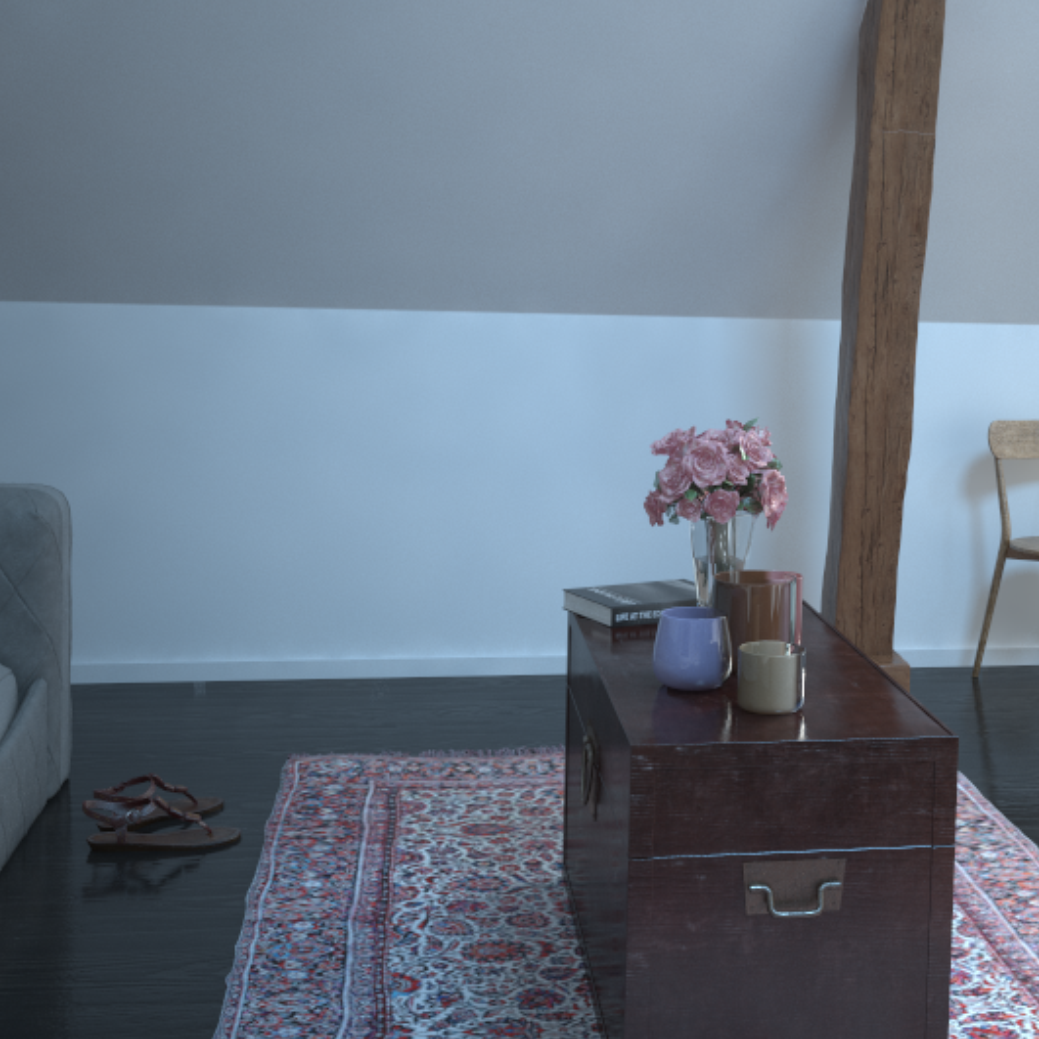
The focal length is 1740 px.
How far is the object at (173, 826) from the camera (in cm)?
317.0
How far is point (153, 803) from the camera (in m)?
3.272
